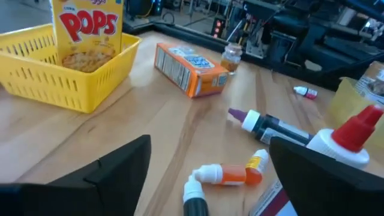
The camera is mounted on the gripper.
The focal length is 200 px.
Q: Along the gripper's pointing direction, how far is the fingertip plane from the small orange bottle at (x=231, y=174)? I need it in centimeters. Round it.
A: About 5cm
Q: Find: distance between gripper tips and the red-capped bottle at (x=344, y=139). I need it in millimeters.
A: About 71mm
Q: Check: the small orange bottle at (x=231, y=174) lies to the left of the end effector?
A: No
